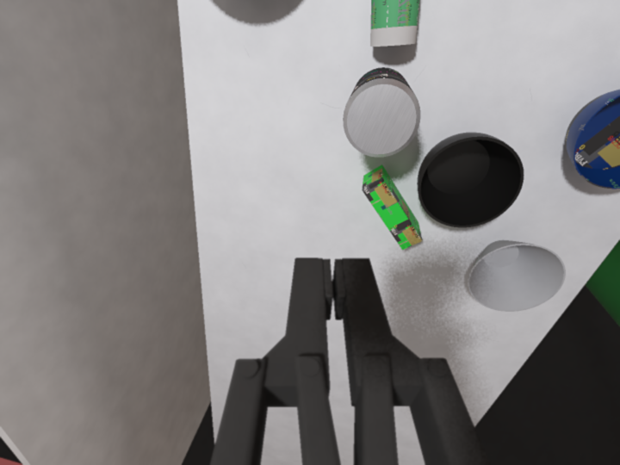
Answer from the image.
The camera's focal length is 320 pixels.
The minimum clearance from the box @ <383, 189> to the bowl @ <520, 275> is 71 mm.
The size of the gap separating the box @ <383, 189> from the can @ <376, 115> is 47 mm.
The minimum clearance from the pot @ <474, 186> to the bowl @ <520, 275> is 42 mm.
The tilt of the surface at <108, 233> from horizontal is 90°.
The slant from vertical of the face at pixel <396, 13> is 87°.
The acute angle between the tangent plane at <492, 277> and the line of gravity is 29°.
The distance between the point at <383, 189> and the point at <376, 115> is 121 mm.
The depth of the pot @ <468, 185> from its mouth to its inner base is 58 mm.
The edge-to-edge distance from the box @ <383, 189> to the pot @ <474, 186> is 23 mm.
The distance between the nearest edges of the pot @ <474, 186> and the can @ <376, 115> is 43 mm.
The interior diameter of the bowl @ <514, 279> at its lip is 105 mm.
